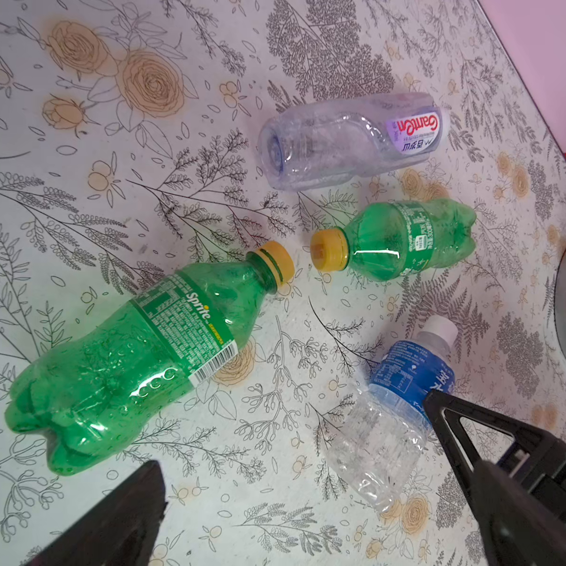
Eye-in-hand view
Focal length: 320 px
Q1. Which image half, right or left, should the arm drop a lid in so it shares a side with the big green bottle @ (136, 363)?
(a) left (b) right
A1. (a) left

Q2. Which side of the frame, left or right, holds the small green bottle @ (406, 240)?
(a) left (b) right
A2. (b) right

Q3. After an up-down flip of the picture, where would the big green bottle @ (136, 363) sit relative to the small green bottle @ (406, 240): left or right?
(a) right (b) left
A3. (b) left

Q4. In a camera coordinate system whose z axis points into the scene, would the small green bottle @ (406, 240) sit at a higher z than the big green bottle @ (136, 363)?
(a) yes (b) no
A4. (a) yes

